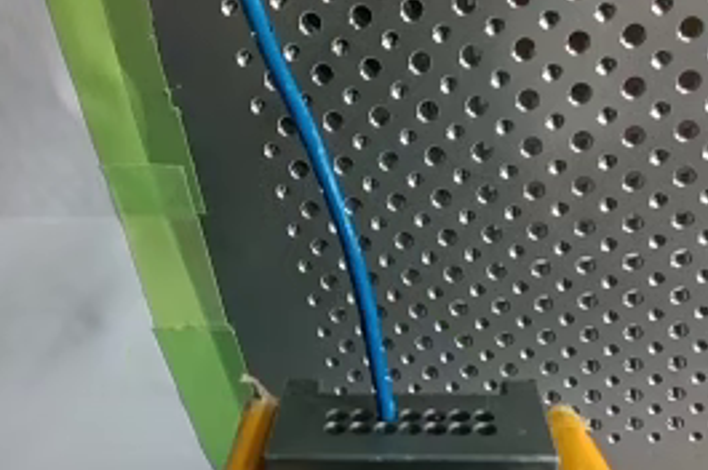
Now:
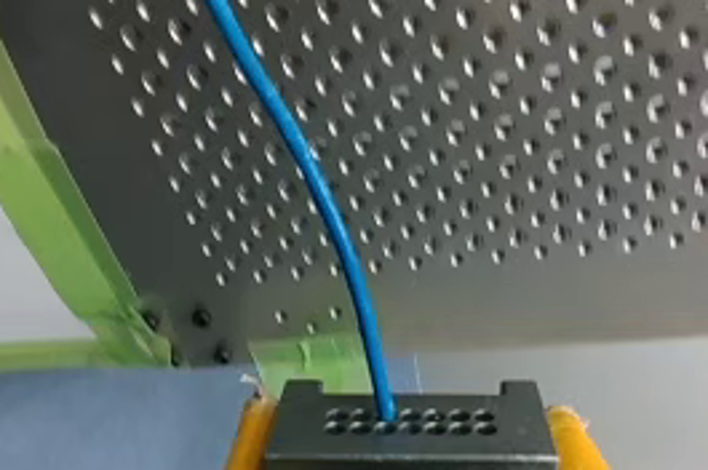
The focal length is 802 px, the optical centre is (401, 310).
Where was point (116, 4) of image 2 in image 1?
[310, 220]
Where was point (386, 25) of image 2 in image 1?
[536, 245]
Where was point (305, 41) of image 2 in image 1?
[465, 254]
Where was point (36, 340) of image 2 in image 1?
out of view
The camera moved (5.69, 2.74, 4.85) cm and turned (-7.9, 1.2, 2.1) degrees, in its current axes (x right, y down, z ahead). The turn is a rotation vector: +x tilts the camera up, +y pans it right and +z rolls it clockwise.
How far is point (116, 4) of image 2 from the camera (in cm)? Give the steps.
Same point in image 1: (310, 220)
Lens distortion: small
Corrected for the turn = (310, 220) rotated by (7.9, -1.2, -2.1) degrees = (285, 109)
Shift in x = 285 - 116 = 169 px
Pixels from centre = 285 - 401 = -116 px
Depth = (focal length · move right - pixels from centre · move ahead) / shift = (802 · 5.69 - (-116) · 4.85) / 169 = (4563.38 - (-562.6)) / 169 = 5125.98 / 169 = 30.3 cm
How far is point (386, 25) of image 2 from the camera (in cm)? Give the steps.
Same point in image 1: (536, 245)
Lens distortion: small
Corrected for the turn = (536, 245) rotated by (7.9, -1.2, -2.1) degrees = (517, 127)
Shift in x = 517 - 386 = 131 px
Pixels from centre = 517 - 401 = 116 px
Depth = (focal length · move right - pixels from centre · move ahead) / shift = (802 · 5.69 - 116 · 4.85) / 131 = (4563.38 - 562.6) / 131 = 4000.78 / 131 = 30.5 cm
